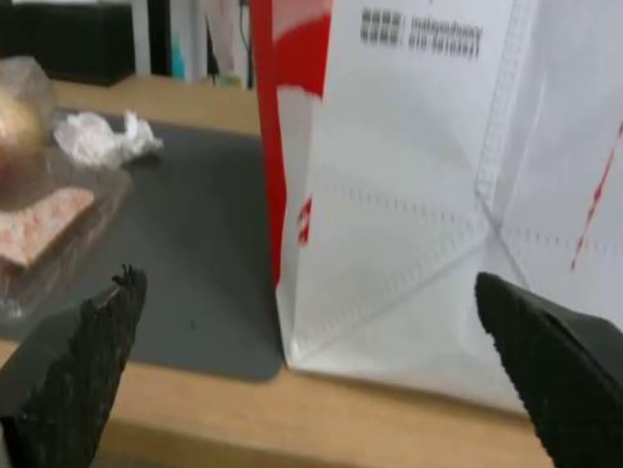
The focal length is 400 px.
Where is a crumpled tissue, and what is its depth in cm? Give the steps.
Location: (103, 139)
Opposite edges: (55, 140), (161, 140)
Size in the image = 161 - 55 = 106 px
Physical size ~ 11.3 cm
Distance = focal length * physical size / size in the image = 400 * 11.3 / 106 = 42.6 cm
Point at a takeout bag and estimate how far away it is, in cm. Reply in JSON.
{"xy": [479, 176], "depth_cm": 20.4}
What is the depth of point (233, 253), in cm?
36.6
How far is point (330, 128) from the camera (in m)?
0.213
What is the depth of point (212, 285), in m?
0.329
